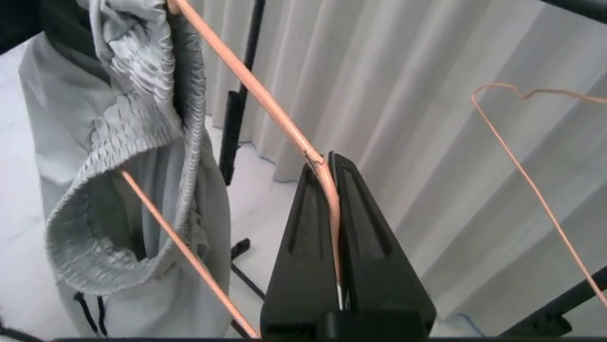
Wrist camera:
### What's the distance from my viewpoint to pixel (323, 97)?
139.3 cm

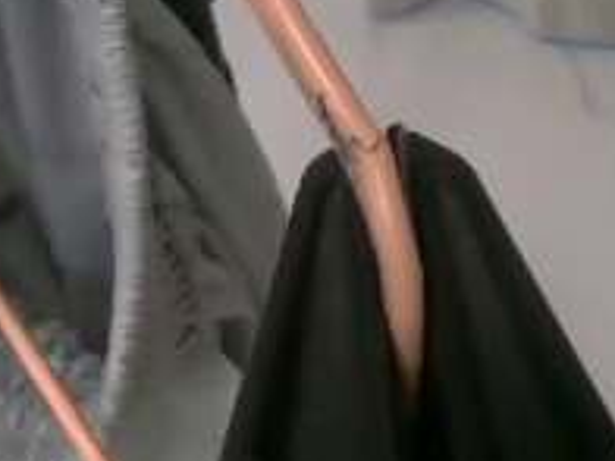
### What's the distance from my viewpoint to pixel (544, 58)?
143.4 cm

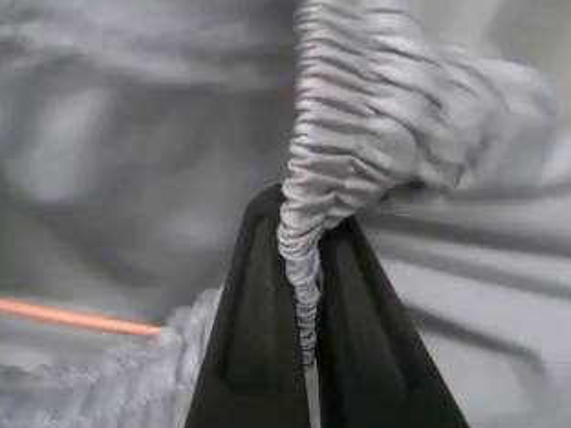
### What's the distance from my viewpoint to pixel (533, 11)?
93.3 cm

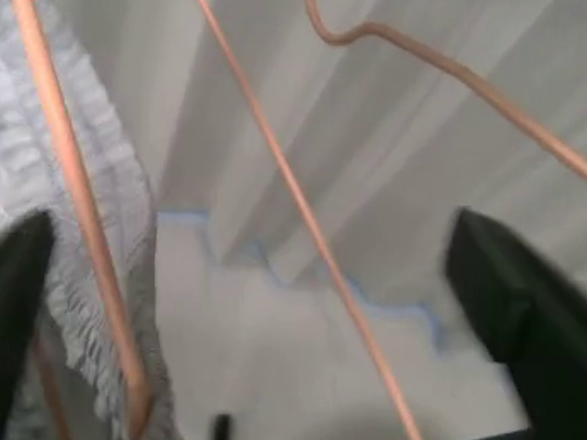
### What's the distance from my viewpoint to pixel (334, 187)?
107.7 cm

